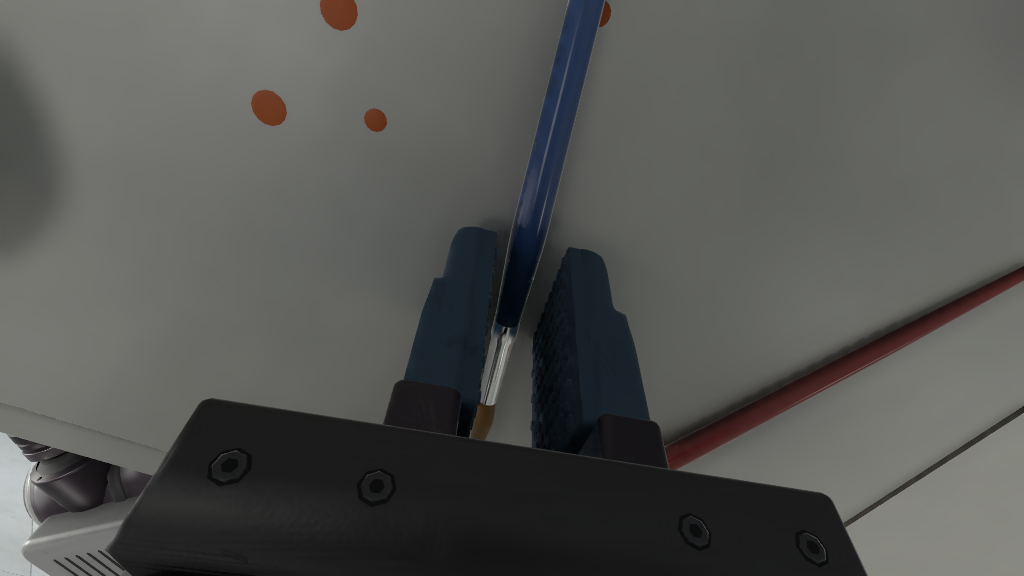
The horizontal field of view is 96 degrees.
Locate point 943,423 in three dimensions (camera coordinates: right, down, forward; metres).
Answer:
(0.155, 0.049, 0.165)

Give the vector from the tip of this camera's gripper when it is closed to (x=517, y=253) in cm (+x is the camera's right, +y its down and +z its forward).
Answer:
(0.0, -1.0, -1.2)

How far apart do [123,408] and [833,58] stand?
23.3cm

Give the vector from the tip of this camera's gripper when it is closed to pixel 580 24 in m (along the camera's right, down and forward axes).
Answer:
(0.013, -0.055, -0.036)

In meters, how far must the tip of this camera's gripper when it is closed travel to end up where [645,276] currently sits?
0.038

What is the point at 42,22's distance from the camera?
101 millimetres

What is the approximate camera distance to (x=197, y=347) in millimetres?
145

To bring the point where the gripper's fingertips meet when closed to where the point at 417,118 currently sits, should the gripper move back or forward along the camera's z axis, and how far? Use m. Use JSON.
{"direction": "back", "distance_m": 0.020}

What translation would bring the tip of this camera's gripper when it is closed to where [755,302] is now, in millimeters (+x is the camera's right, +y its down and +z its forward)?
(72, 4, 7)

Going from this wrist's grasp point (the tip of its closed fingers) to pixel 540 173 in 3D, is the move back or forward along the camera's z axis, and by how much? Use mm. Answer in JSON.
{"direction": "back", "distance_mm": 22}

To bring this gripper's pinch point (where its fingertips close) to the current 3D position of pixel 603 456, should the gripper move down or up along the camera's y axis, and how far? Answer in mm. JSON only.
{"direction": "down", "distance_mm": 27}

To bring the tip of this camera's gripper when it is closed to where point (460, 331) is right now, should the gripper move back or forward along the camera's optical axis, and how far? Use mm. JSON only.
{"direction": "back", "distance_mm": 43}

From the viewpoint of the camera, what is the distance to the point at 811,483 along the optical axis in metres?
0.182

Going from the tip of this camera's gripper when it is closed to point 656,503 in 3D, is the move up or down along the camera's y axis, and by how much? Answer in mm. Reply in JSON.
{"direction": "down", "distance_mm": 30}

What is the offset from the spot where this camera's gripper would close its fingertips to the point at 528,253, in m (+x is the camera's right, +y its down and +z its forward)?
(0.003, -0.010, -0.012)

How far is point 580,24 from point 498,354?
3.40 inches

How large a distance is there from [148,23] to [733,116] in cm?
13.5

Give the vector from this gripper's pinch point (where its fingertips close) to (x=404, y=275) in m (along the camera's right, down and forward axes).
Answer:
(-0.032, -0.004, 0.002)

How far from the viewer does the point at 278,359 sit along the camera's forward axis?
0.486 ft

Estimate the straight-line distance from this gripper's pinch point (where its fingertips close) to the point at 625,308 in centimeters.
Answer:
3.4
